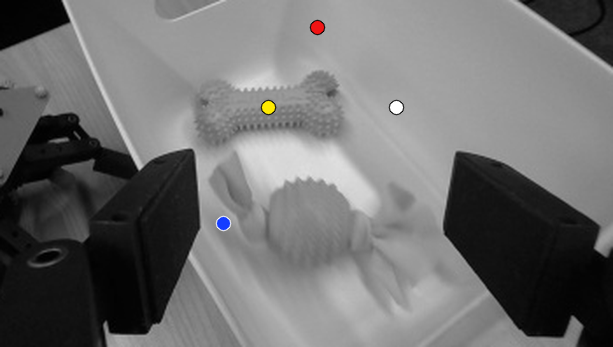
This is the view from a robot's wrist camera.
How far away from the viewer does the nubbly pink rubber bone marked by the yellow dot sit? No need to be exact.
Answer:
0.29 meters
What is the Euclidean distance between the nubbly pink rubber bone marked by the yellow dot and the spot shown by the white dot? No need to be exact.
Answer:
0.10 meters
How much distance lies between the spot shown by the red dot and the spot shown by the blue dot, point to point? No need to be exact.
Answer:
0.18 meters
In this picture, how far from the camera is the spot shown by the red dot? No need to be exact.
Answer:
0.32 meters
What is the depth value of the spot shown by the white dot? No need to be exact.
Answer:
0.29 meters
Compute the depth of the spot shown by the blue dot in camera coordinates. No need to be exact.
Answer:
0.28 meters
